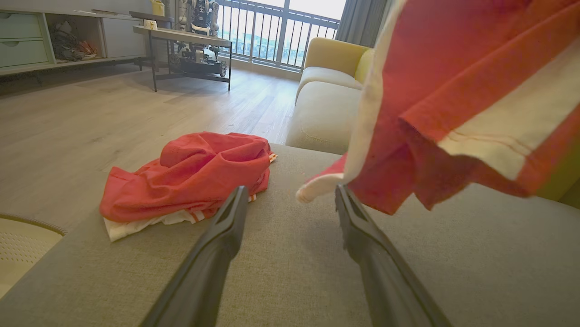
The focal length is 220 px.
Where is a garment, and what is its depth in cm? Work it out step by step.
Position in the image: (208, 162)
Opposite edges: (170, 141), (202, 219)
Span in pixels = sqrt((202 - 170)^2 + (219 - 141)^2) = 84 px
True span: about 9.7 cm
Depth = focal length * true span / span in pixels = 220 * 9.7 / 84 = 25.4 cm
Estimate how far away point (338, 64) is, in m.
2.676
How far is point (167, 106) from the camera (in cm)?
161.9
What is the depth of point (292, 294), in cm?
20.8
